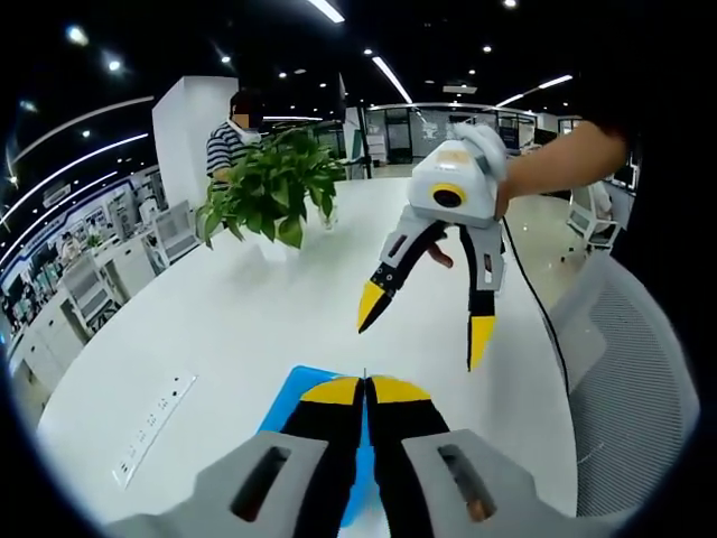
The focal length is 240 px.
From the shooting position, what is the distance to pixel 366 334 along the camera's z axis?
0.373 metres

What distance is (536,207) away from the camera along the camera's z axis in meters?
3.361

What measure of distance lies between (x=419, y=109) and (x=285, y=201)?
6321 mm

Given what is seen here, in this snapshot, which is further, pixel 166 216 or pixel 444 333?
pixel 166 216

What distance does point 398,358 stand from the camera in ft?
1.069

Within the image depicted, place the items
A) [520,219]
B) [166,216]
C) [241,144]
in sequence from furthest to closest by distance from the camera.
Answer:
[520,219] → [166,216] → [241,144]

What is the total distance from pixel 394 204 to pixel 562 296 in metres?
0.796

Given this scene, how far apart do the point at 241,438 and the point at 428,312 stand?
0.357 m

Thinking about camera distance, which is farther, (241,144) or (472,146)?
(241,144)

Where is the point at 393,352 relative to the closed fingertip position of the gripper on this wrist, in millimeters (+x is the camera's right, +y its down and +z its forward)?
(41, 63, 220)

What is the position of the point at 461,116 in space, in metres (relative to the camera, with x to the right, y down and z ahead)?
(2.509, -3.983, 4.810)

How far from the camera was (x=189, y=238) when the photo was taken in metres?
1.903

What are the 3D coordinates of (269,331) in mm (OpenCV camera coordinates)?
(-172, 111, 399)

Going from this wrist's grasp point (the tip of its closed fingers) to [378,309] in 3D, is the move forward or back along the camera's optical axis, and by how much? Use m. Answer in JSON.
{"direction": "forward", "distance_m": 0.107}

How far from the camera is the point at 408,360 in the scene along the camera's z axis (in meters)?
0.319

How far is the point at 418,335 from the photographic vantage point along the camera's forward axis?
0.358 m

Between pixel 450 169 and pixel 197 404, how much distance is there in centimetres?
43.7

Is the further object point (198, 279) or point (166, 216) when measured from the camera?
point (166, 216)

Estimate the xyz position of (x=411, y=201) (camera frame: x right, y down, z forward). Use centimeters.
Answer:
(4.2, -6.1, 20.0)

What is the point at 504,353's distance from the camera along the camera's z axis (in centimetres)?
29.5

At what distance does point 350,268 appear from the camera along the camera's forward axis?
560 millimetres

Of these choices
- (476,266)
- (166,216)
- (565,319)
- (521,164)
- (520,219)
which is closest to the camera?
(476,266)

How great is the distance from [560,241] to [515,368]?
10.093ft

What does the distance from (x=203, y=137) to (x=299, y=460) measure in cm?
338.1

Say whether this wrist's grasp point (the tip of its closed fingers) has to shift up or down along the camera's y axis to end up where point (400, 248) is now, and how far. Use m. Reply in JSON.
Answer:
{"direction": "up", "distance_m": 0.079}

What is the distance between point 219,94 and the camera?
213.4 centimetres

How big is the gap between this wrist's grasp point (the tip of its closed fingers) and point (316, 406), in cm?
4.4
